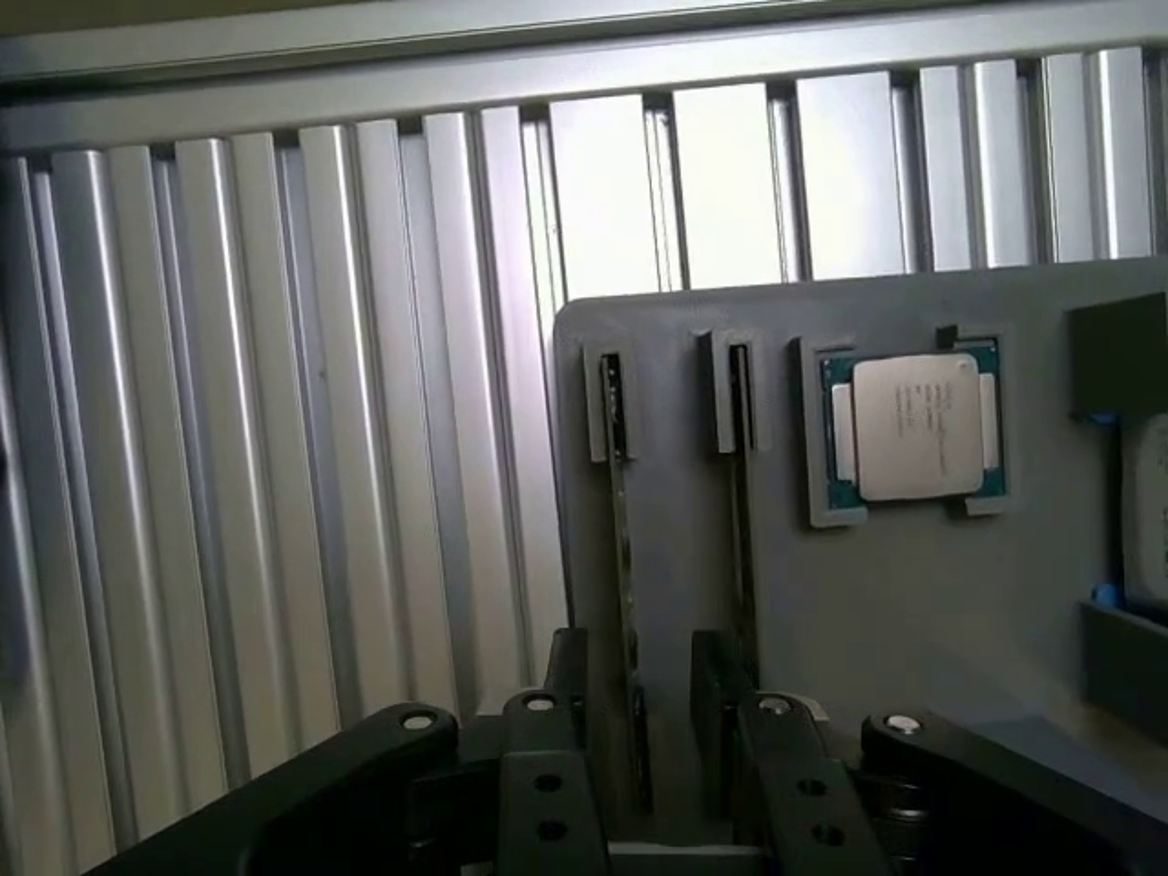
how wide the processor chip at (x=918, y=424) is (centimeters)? Around 3.8 cm.
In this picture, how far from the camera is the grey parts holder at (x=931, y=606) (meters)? Around 0.227 m.
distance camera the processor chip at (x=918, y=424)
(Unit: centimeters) Around 21.1 cm.
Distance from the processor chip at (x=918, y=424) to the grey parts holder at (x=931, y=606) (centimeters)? Around 6.1 cm.
